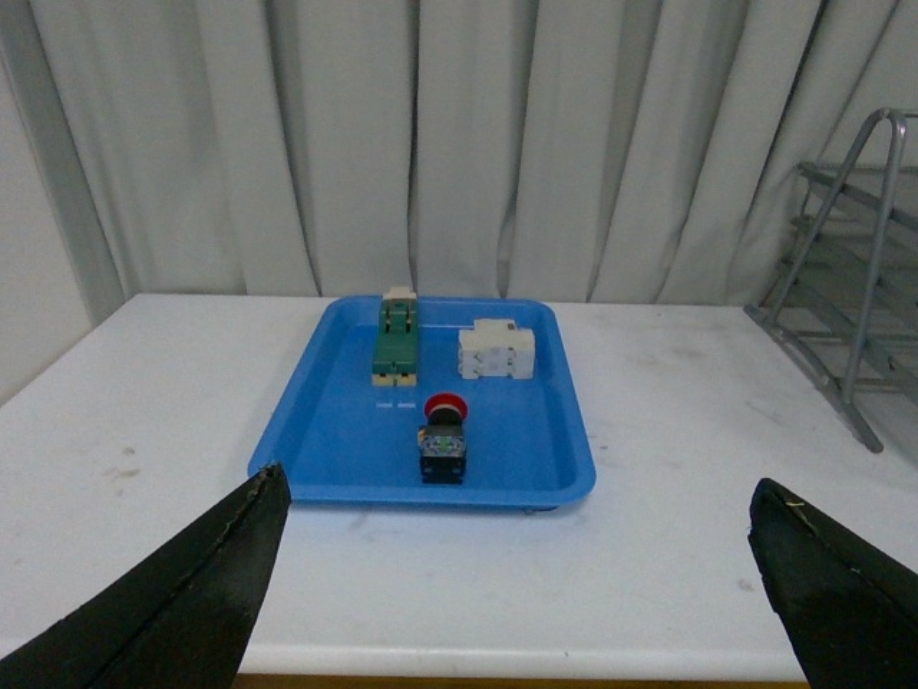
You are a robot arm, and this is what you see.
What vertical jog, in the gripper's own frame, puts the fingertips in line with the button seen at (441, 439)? down 22.0 cm
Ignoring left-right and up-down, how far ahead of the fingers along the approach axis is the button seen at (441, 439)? approx. 28.5 cm
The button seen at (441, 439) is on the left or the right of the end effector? left
